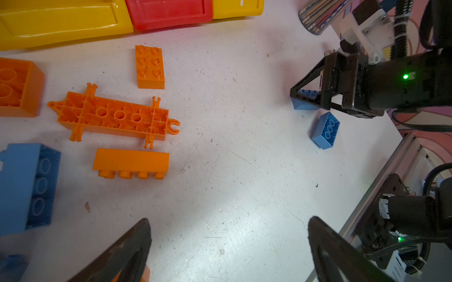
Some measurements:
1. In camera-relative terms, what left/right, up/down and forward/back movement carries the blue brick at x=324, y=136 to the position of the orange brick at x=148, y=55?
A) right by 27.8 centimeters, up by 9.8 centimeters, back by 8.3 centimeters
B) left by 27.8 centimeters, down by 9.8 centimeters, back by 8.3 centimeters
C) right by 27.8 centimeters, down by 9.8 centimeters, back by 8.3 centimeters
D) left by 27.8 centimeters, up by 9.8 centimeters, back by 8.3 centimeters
D
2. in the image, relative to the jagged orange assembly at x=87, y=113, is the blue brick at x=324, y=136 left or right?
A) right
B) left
A
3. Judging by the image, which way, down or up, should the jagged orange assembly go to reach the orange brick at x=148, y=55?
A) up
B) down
A
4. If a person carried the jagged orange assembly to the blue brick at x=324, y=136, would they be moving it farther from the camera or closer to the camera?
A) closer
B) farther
B
